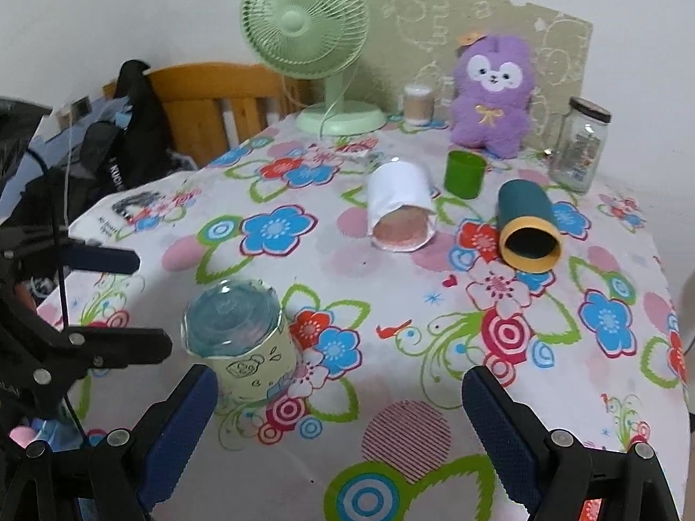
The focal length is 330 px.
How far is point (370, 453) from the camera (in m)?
0.19
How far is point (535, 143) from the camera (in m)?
0.51
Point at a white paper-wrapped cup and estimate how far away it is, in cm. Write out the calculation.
Pixel: (402, 216)
Opposite edges: (400, 160), (402, 251)
Size in the image = sqrt((402 - 400)**2 + (251 - 160)**2) = 91 px
Actual size ~ 9.2 cm
Distance = focal length * actual size / size in the image = 330 * 9.2 / 91 = 33.4 cm
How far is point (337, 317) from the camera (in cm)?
26.9
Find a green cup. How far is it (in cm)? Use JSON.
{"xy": [464, 168], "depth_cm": 35.9}
